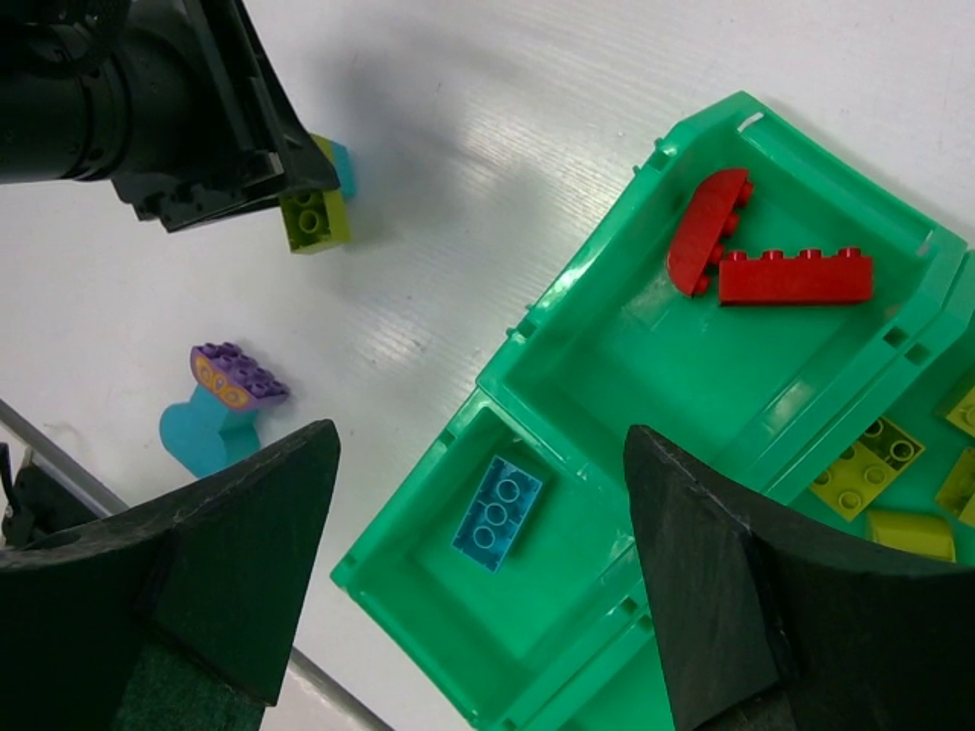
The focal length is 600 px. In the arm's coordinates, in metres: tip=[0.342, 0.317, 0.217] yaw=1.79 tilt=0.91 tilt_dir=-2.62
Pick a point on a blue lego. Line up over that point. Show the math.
Blue lego: at (498, 513)
Going straight down, the gripper lands at: (617, 389)
Gap right in the image ~ -0.067 m
Gap up in the image ~ -0.073 m
Image right, in the arm's axes = (cos(yaw), sin(yaw)) = (cos(1.79), sin(1.79)) = (-0.217, 0.976)
Image up, in the arm's axes = (-sin(yaw), cos(yaw)) = (-0.976, -0.217)
Move = gap right * image right + gap up * image up = -0.067 * (-0.217, 0.976) + (-0.073) * (-0.976, -0.217) = (0.086, -0.050) m
Goal = tip + move = (0.342, 0.317) + (0.086, -0.050) = (0.428, 0.267) m
Distance to move = sqrt(0.086**2 + (-0.050)**2) = 0.099 m
Lined up already (within 0.02 m)? 0.099 >= 0.02, so no
